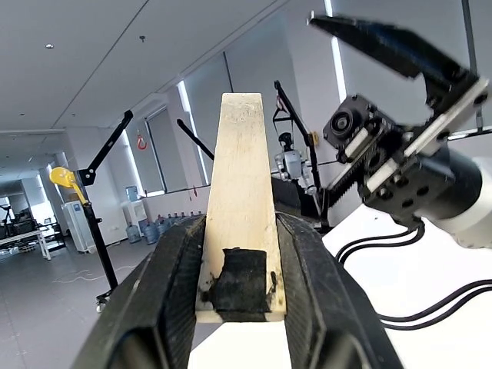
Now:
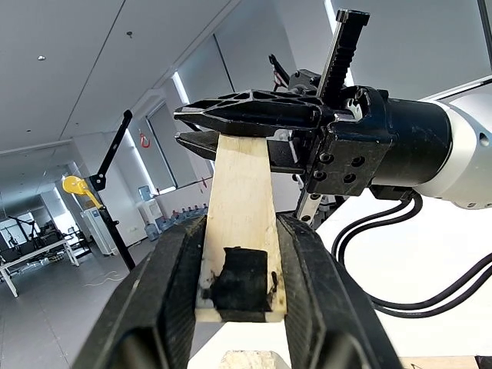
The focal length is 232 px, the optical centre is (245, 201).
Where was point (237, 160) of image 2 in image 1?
moved
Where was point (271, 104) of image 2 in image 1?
moved
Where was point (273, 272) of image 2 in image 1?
moved
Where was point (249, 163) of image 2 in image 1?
moved
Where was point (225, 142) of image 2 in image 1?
moved
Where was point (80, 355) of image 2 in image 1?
on the gripper
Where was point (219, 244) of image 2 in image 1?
moved
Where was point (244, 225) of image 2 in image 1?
moved
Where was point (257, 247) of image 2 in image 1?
moved
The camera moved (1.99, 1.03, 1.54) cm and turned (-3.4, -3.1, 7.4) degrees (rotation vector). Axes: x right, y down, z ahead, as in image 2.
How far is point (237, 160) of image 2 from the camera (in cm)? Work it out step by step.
In image 1: it moved, so can't triangulate
Depth ≈ 11.6 cm
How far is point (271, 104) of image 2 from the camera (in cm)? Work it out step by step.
In image 1: it moved, so can't triangulate
Depth ≈ 12.8 cm
